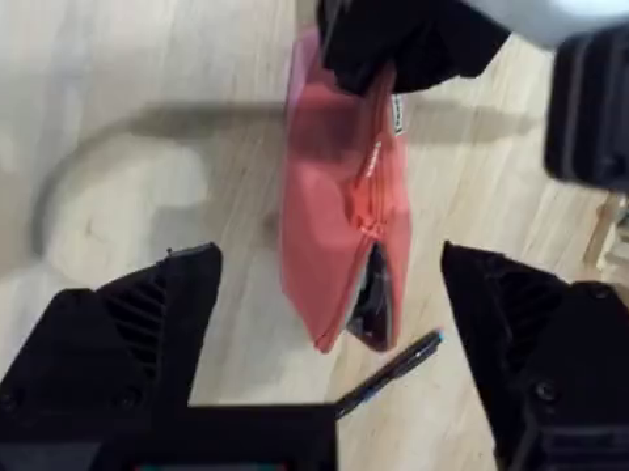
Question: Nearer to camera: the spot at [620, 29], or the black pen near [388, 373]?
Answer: the spot at [620, 29]

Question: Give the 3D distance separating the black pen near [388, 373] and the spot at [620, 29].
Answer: 38.3 cm

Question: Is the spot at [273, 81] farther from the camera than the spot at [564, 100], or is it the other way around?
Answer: the spot at [273, 81]

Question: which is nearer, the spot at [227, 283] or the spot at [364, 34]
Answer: the spot at [364, 34]

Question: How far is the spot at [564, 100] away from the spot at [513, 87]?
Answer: 32.7 cm

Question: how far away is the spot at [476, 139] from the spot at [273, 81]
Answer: 16.8 cm

